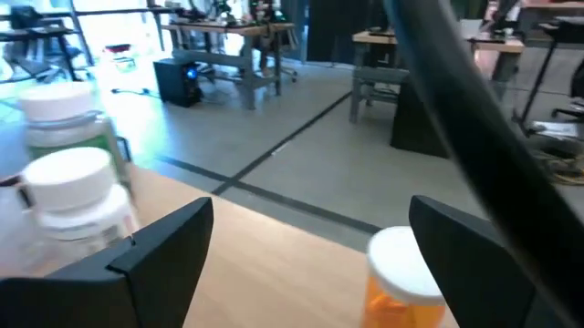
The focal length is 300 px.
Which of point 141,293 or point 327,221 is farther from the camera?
point 327,221

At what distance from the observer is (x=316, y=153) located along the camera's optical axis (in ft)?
7.952

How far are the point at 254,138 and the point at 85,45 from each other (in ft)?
10.443

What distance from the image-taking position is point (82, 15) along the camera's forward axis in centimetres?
393.1

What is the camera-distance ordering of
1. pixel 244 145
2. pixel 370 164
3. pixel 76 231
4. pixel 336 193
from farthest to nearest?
1. pixel 244 145
2. pixel 370 164
3. pixel 336 193
4. pixel 76 231

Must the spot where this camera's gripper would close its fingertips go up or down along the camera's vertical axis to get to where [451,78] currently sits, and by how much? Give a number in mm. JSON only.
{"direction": "up", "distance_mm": 31}

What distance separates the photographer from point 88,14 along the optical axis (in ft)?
12.906

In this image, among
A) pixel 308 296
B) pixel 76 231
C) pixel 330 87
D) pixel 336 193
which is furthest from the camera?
pixel 330 87

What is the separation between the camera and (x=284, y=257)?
0.231 m

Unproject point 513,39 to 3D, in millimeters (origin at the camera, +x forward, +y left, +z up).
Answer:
(2248, -1718, 936)

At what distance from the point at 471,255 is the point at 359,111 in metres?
3.279

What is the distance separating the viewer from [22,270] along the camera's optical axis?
21.7cm

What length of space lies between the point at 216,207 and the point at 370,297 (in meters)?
0.171

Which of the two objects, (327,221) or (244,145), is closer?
(327,221)

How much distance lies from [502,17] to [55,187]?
10.338ft

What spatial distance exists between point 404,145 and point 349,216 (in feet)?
3.403

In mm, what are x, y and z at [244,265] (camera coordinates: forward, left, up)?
(224, 35, -79)

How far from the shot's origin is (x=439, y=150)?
7.677 feet

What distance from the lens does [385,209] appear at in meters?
1.806

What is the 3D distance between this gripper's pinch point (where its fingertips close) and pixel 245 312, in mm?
121

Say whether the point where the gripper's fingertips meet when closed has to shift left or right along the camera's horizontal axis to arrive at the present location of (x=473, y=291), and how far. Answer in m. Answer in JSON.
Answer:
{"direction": "right", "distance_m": 0.038}

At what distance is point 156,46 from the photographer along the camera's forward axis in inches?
182.62

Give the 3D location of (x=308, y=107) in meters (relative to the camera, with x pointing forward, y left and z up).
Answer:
(3.352, -0.212, 0.613)

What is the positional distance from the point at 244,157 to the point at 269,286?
2192 millimetres

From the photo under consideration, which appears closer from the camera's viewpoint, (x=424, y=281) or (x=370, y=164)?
(x=424, y=281)

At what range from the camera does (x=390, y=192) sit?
6.420ft

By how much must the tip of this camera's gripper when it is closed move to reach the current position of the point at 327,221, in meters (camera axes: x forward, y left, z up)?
(1.598, -0.202, -0.331)
